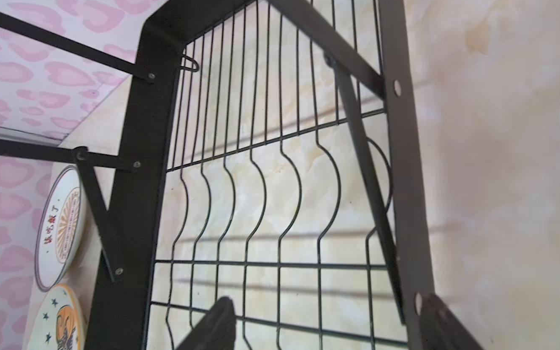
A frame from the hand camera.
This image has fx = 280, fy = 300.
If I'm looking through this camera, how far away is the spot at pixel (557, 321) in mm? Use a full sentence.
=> The spot at pixel (557, 321) is at a depth of 122 mm.
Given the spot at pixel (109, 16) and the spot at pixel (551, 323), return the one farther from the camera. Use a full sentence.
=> Of the spot at pixel (109, 16) and the spot at pixel (551, 323), the camera is farther from the spot at pixel (109, 16).
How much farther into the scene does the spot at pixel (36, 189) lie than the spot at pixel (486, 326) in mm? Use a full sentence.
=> The camera's distance to the spot at pixel (36, 189) is greater than its distance to the spot at pixel (486, 326) by 656 mm.
